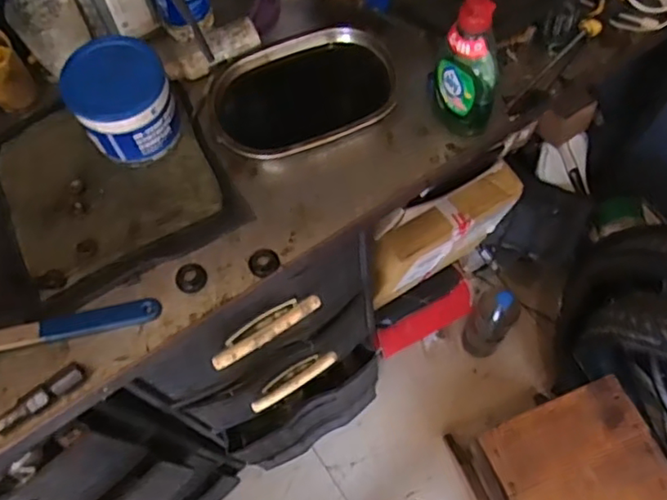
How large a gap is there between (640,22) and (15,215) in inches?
29.28

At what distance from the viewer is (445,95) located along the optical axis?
0.645 metres

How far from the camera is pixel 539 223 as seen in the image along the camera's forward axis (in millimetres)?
1157

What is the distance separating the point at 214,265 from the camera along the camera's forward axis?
62.2 centimetres

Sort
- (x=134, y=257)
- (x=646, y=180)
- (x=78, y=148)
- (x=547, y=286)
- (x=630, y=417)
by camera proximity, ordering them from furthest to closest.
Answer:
(x=547, y=286), (x=646, y=180), (x=630, y=417), (x=78, y=148), (x=134, y=257)

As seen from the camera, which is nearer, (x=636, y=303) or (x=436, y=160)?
(x=436, y=160)

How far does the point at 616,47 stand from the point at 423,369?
0.862 meters

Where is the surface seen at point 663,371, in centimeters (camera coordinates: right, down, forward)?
(70.5, 26.0, 128.6)

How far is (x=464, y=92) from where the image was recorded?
2.024ft

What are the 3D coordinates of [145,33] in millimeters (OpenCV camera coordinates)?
(-224, -260, 740)

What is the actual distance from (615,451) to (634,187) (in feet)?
1.675

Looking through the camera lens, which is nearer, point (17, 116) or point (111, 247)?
point (111, 247)

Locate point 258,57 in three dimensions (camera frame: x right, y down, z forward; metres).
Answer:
(-0.087, -0.223, 0.714)

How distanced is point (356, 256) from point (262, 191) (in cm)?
17.1

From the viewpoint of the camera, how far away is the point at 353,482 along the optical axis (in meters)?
1.315

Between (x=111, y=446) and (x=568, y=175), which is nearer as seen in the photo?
(x=111, y=446)

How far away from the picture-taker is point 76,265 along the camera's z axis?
2.046 ft

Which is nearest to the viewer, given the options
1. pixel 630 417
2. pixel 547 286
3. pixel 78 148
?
pixel 78 148

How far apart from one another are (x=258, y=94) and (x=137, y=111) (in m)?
0.428

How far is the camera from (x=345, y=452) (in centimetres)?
133.5

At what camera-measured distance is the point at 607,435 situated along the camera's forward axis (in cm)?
93.8

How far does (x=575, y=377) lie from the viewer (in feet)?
4.165

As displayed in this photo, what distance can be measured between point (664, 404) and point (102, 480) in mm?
1146
